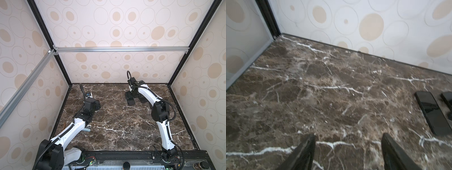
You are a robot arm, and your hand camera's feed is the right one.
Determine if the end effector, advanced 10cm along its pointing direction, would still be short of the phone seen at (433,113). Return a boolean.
true

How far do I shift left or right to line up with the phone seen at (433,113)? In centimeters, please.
right by 31.2cm

